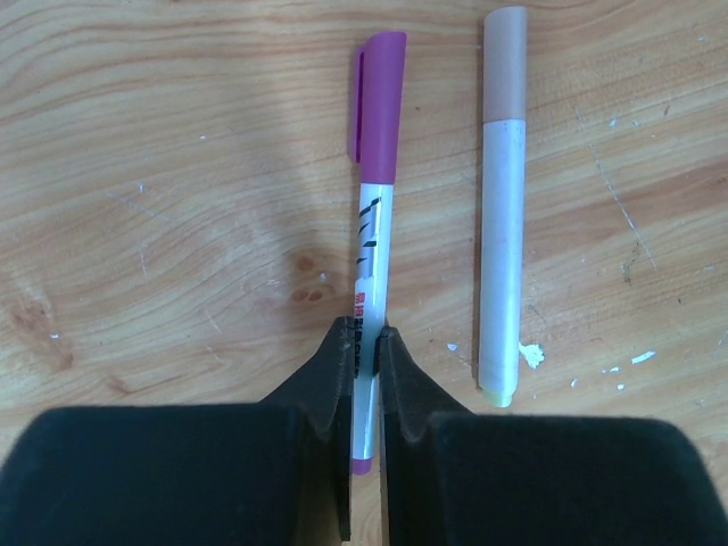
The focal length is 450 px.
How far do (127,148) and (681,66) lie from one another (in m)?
0.174

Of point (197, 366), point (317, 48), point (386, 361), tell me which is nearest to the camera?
point (386, 361)

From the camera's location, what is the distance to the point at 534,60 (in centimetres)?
13.5

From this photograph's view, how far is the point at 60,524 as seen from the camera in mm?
29

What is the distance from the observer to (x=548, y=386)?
0.160 m

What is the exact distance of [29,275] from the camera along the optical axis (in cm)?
14.3

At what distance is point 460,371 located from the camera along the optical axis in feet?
0.516

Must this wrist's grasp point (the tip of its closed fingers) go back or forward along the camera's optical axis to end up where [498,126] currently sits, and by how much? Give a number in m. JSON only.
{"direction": "back", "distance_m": 0.019}

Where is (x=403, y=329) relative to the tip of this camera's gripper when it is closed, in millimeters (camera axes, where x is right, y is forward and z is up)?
(12, 3, 1)

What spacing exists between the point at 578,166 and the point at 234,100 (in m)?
0.110

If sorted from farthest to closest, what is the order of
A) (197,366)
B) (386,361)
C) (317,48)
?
(197,366) → (317,48) → (386,361)

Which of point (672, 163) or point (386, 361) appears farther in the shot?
point (672, 163)

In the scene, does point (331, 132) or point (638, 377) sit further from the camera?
point (638, 377)

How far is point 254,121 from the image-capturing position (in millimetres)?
135

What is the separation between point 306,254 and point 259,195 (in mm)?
24

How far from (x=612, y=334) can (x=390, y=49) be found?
0.121 meters

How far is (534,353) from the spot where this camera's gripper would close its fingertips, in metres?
0.060

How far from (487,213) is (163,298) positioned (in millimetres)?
109

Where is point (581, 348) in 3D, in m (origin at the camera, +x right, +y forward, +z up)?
(0.075, 0.157, -0.026)

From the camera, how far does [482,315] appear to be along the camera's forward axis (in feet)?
0.483

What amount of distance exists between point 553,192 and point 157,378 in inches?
5.81

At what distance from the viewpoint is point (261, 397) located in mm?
157

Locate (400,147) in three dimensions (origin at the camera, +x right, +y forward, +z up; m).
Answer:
(0.009, 0.139, 0.041)

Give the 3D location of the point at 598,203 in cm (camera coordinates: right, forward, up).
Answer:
(7.5, 14.6, 2.4)

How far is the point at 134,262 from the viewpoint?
14.3 cm

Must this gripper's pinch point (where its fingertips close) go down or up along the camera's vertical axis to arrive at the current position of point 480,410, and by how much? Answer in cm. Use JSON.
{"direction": "down", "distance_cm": 3.0}
